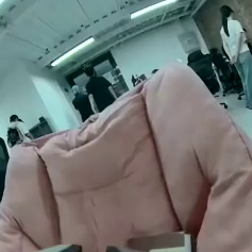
| extra depth of the spot at pixel column 24, row 70 over the spot at pixel column 198, row 219 | 3.04 m. |
| the spot at pixel column 137, row 62 distance from lens | 5.09 m. |
| sensor-to-spot at pixel column 34, row 33 distance | 2.90 m. |
